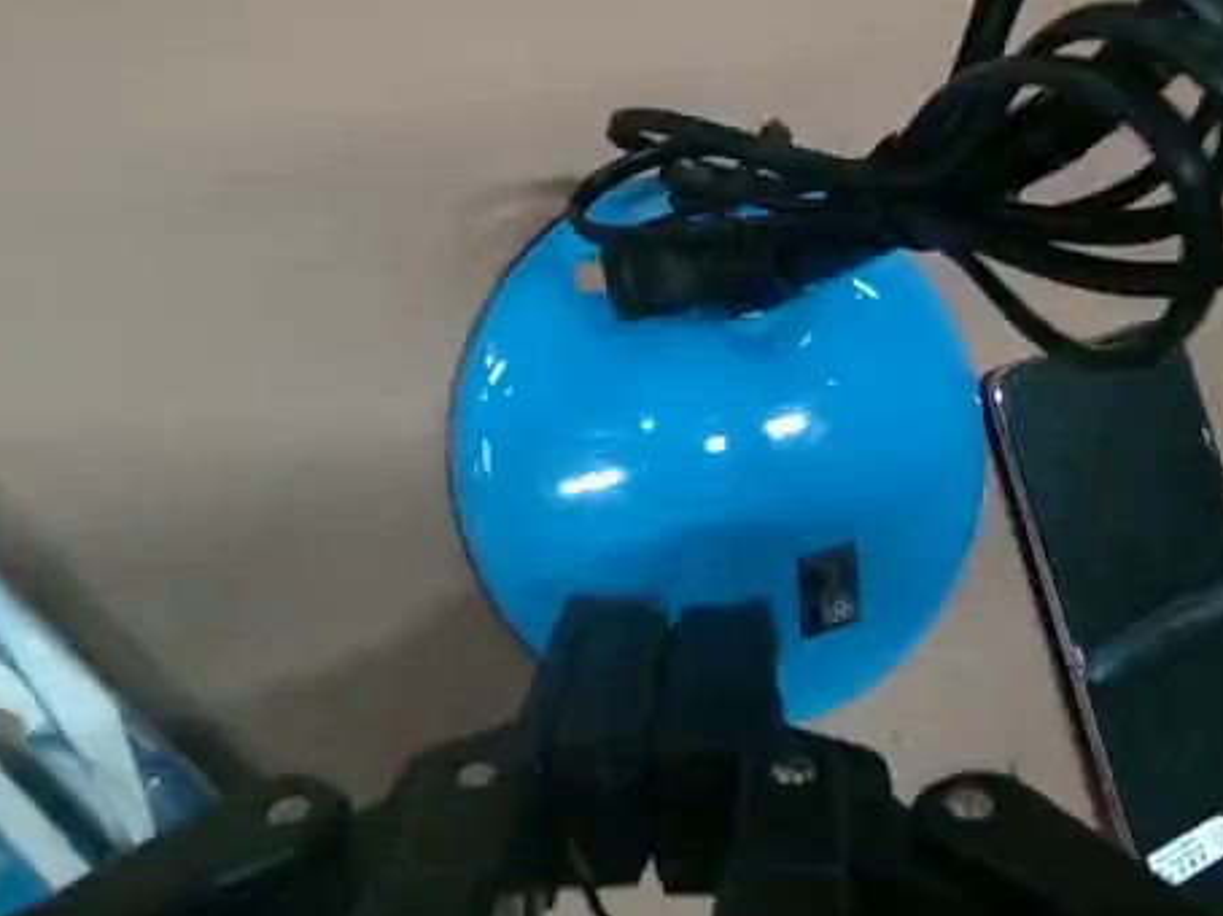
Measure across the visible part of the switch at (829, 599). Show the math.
Actual size ≈ 1.8 cm
Endpoints: (827, 551), (831, 632)
Size in pixels = √((831 - 827)² + (632 - 551)²) = 81 px
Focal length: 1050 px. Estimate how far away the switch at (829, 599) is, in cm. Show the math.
Distance = focal length · actual size / size in pixels = 1050 · 1.8 / 81 = 23.3 cm
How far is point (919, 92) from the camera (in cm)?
30.3
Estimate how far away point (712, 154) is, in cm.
20.5
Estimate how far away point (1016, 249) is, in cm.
14.7
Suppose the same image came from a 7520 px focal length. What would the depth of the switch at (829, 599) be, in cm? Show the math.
Distance = focal length · actual size / size in pixels = 7520 · 1.8 / 81 = 167.1 cm
